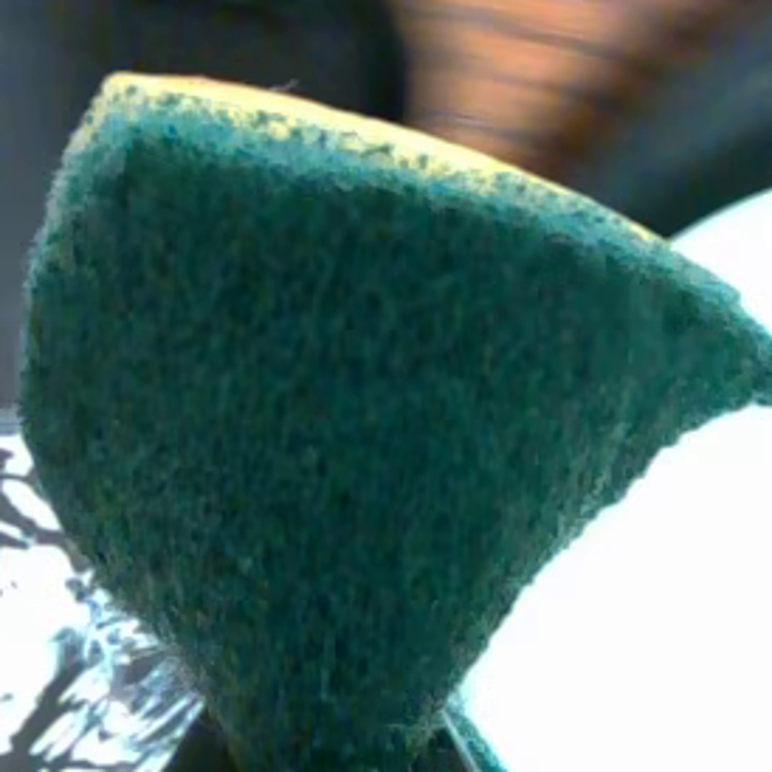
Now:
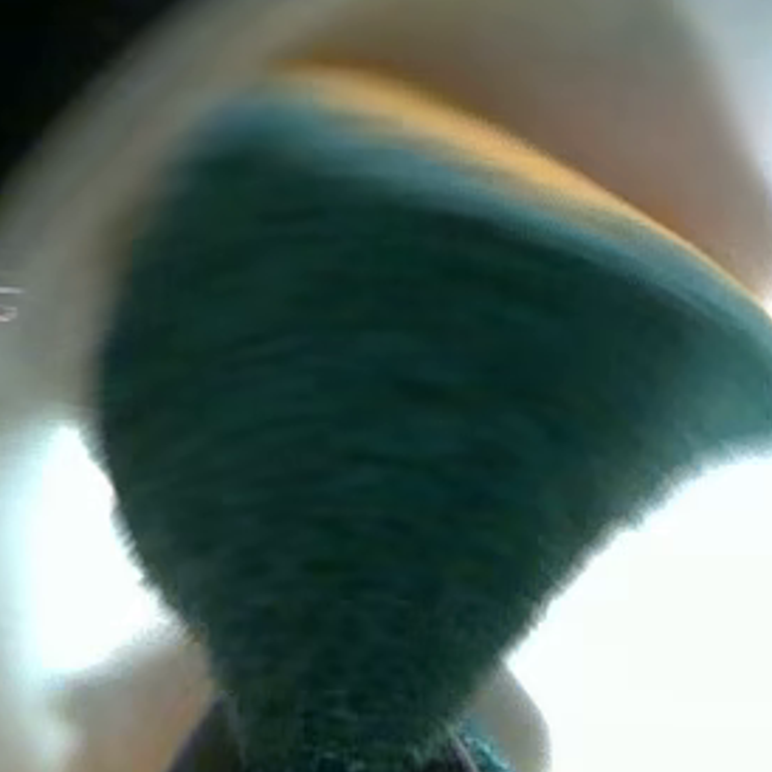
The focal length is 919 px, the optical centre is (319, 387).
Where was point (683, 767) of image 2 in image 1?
[737, 639]
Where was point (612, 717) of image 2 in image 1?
[701, 609]
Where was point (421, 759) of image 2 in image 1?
on the gripper
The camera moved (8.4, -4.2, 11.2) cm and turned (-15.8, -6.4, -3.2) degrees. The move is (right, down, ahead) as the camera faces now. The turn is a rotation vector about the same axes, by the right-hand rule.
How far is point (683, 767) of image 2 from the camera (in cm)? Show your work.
Match in image 1: (737, 639)
Lens distortion: small
Corrected for the turn = (737, 639) rotated by (15.8, 6.4, 3.2) degrees = (840, 412)
Parallax in y = 412 - 767 = -355 px
Pixels from centre = 412 - 387 = 25 px
Depth = (focal length * move down - pixels from centre * move ahead) / parallax = (919 * (-4.2) - 25 * 11.2) / (-355) = (-3859.8 - 280) / (-355) = -4139.8 / (-355) = 11.7 cm
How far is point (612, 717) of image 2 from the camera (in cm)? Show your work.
Match in image 1: (701, 609)
Lens distortion: small
Corrected for the turn = (701, 609) rotated by (15.8, 6.4, 3.2) degrees = (807, 380)
Parallax in y = 380 - 717 = -337 px
Pixels from centre = 380 - 387 = -7 px
Depth = (focal length * move down - pixels from centre * move ahead) / parallax = (919 * (-4.2) - (-7) * 11.2) / (-337) = (-3859.8 - (-78.4)) / (-337) = -3781.4 / (-337) = 11.2 cm
